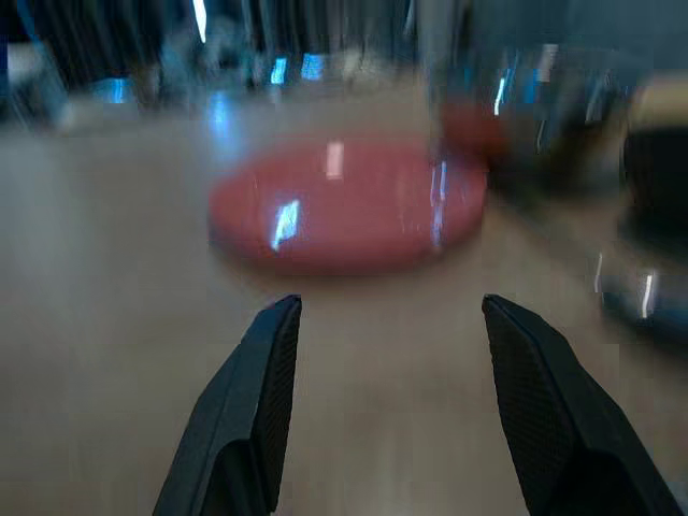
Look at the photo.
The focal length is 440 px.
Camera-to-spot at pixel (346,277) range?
Around 25.8 cm

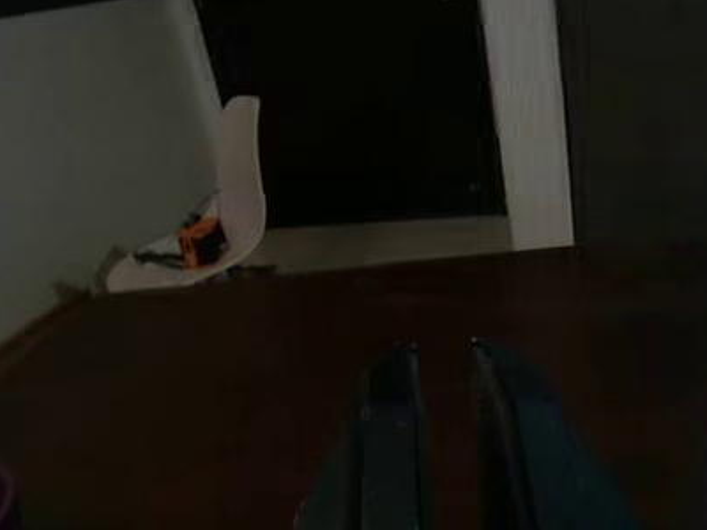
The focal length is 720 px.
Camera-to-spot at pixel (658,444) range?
Around 35.8 cm

